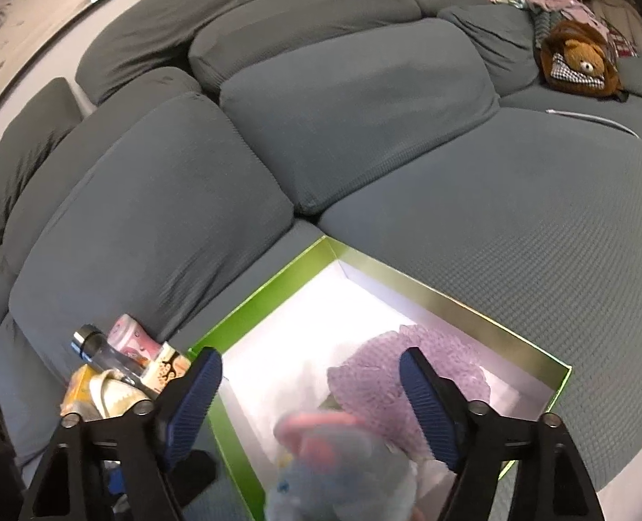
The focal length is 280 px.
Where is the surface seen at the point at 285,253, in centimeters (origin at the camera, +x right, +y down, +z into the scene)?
(-6.1, -1.3, 48.2)

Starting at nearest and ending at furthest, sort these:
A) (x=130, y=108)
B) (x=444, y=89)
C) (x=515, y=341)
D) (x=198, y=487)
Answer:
1. (x=198, y=487)
2. (x=515, y=341)
3. (x=130, y=108)
4. (x=444, y=89)

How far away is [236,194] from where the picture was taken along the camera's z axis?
457 mm

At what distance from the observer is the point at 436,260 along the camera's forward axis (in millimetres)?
312

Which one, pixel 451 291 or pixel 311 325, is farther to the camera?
pixel 311 325

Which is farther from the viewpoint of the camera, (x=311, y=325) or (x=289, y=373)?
(x=311, y=325)

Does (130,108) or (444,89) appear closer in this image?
(130,108)

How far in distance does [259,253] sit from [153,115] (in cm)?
32.7

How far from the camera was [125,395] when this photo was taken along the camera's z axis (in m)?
0.31

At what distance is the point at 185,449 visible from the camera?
0.07 m

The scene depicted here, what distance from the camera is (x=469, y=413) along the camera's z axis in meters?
0.07

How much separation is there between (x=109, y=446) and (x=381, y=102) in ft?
1.94

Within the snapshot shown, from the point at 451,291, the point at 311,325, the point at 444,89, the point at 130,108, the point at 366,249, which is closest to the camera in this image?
the point at 451,291

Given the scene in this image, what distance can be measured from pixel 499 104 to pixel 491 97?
8.2 centimetres

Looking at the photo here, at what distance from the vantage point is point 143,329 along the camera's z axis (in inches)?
16.03

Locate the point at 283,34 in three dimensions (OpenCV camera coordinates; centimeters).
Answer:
(-8.0, -52.7, 49.9)

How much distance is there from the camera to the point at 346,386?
0.17 m

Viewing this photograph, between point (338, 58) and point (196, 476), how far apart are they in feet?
2.07

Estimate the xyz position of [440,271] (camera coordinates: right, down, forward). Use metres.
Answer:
(0.133, 0.011, 0.296)

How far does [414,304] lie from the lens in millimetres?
232

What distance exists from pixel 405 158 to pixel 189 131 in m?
0.41

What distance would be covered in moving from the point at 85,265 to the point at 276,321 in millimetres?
381

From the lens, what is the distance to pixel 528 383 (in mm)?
142
